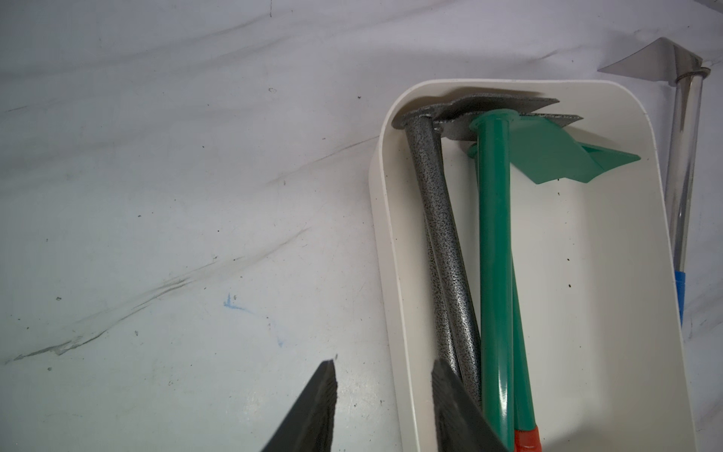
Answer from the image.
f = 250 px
<question>So how far away from us is the spot at [330, 285] in this picture?
A. 157mm
B. 229mm</question>
<answer>B</answer>
<question>How far from the camera would you say the spot at [428, 272] is?
A. 80mm
B. 45mm
C. 250mm
D. 141mm</question>
<answer>C</answer>
<question>Is it more than 270mm from the camera to the spot at [468, 292]?
A. No
B. Yes</question>
<answer>A</answer>
